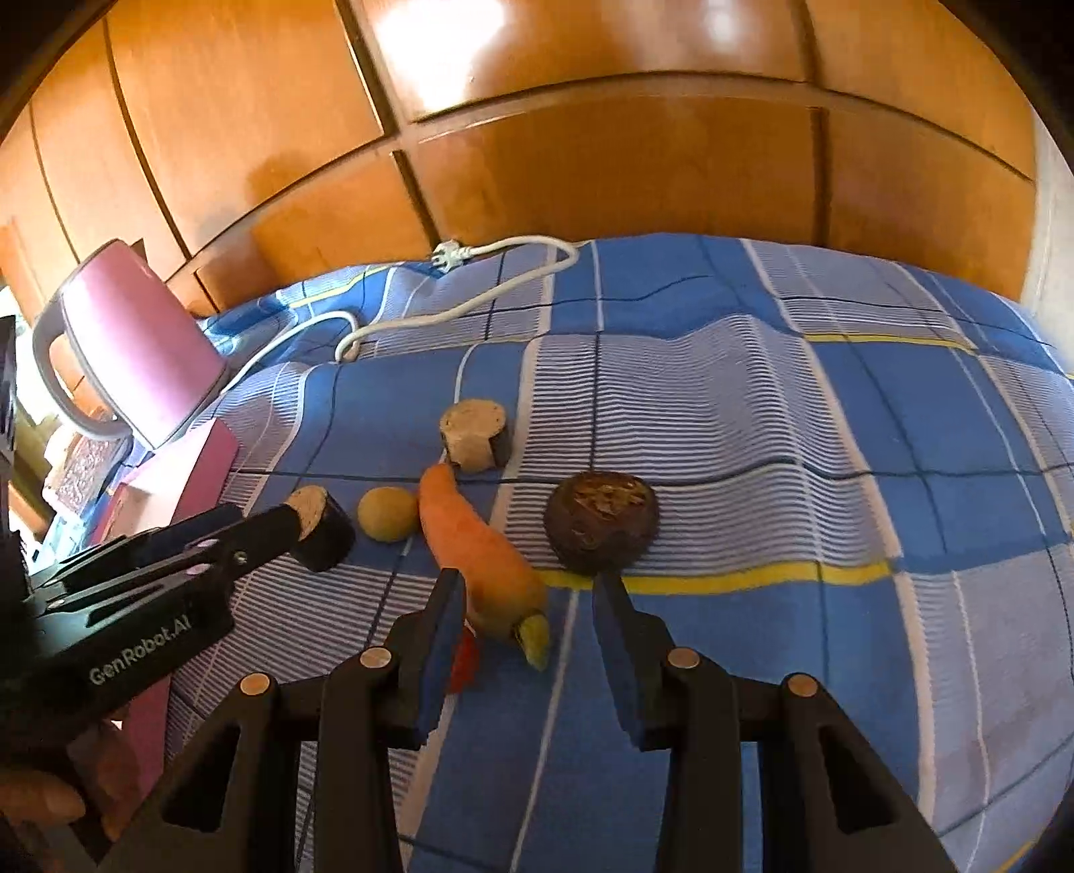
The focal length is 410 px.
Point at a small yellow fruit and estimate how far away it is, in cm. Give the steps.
Position in the image: (386, 513)
Edges: (387, 486), (387, 543)
Span in pixels = 543 - 486 = 57 px
True span ≈ 2.6 cm
Distance = focal length * true span / span in pixels = 410 * 2.6 / 57 = 18.7 cm
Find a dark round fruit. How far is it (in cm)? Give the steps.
Position in the image: (600, 530)
Edges: (544, 531), (660, 511)
Span in pixels = sqrt((660 - 544)^2 + (531 - 511)^2) = 118 px
True span ≈ 4.3 cm
Distance = focal length * true span / span in pixels = 410 * 4.3 / 118 = 14.9 cm
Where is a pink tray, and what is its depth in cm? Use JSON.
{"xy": [201, 463], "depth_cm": 22.2}
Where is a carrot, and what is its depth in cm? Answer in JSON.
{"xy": [480, 557], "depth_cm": 13.8}
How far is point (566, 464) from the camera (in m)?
0.19
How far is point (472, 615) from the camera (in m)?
0.13
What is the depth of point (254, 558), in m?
0.12
